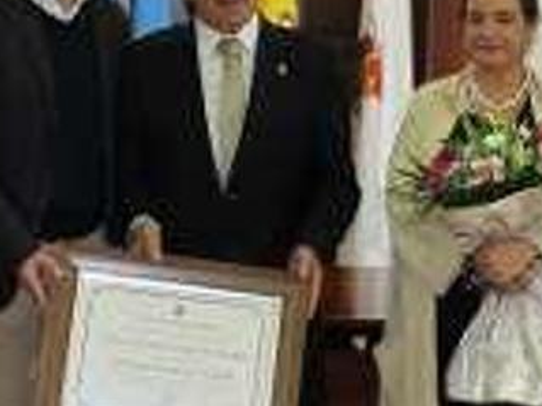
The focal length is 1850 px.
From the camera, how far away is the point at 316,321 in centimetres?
358

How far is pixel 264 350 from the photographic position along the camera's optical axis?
3.24m

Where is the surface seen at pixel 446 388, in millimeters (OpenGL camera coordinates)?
(316, -334, -3328)

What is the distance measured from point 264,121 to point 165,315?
1.29 feet

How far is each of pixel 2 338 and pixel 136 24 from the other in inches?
108

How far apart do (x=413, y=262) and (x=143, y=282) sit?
1.64 ft

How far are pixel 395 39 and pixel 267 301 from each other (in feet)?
9.43

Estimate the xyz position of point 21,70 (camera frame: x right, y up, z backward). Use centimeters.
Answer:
(-43, 23, -322)

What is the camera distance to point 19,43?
10.6 ft

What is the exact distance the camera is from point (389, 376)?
338 centimetres

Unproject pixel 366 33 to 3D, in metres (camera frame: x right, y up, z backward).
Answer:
(0.31, 0.55, -5.96)

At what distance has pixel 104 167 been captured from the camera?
3359mm

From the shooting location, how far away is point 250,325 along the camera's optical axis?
3.23 meters

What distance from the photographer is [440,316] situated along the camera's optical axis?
3.36 meters

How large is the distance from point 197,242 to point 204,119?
220 millimetres

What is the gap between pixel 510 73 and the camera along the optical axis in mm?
3352

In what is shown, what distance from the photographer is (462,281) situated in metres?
3.35
